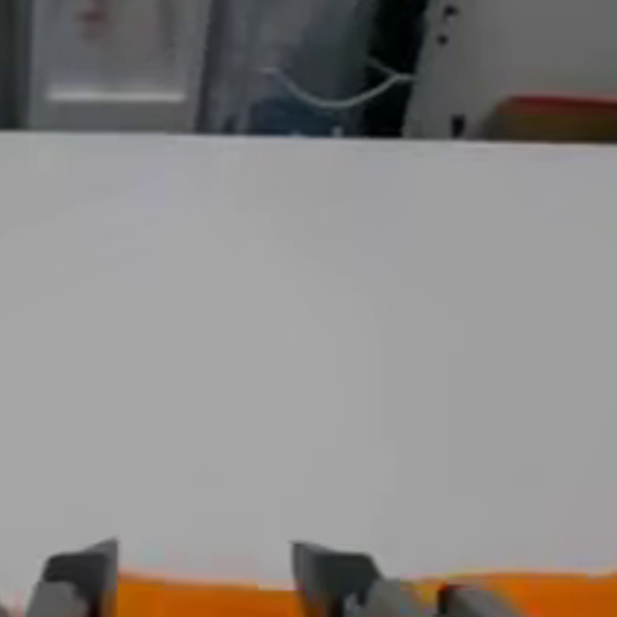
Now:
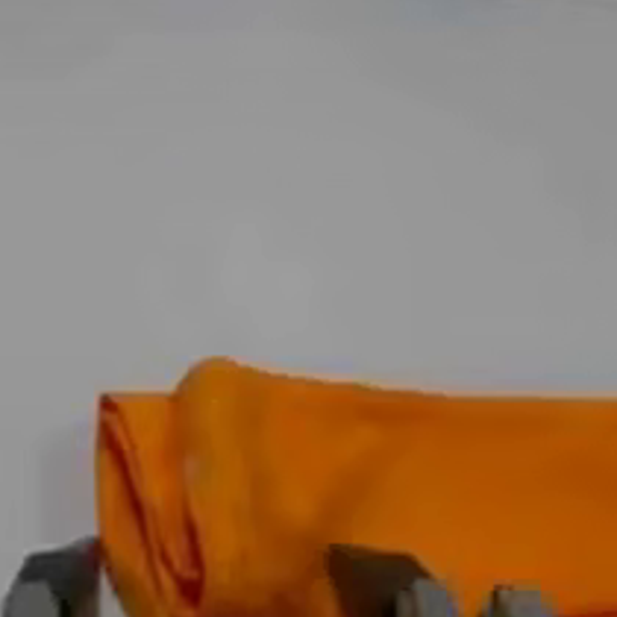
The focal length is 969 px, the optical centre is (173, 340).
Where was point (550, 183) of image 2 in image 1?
[432, 348]
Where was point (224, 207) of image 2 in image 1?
[129, 401]
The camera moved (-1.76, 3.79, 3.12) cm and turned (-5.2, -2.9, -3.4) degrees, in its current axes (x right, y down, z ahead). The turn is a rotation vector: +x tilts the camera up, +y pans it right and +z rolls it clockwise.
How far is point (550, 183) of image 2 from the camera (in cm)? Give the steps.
In image 1: (432, 348)
Lens distortion: small
With the camera's turn undone = (432, 348) rotated by (5.2, 2.9, 3.4) degrees = (488, 276)
Shift in y = 276 - 183 = 93 px
Pixels from centre = 276 - 340 = -64 px
Depth = (focal length · move down - pixels from centre · move ahead) / shift = (969 · 3.79 - (-64) · 3.12) / 93 = (3672.51 - (-199.68)) / 93 = 3872.19 / 93 = 41.6 cm
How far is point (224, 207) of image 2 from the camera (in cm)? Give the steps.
In image 1: (129, 401)
Lens distortion: small
With the camera's turn undone = (129, 401) rotated by (5.2, 2.9, 3.4) degrees = (177, 312)
Shift in y = 312 - 207 = 105 px
Pixels from centre = 312 - 340 = -28 px
Depth = (focal length · move down - pixels from centre · move ahead) / shift = (969 · 3.79 - (-28) · 3.12) / 105 = (3672.51 - (-87.36)) / 105 = 3759.87 / 105 = 35.8 cm
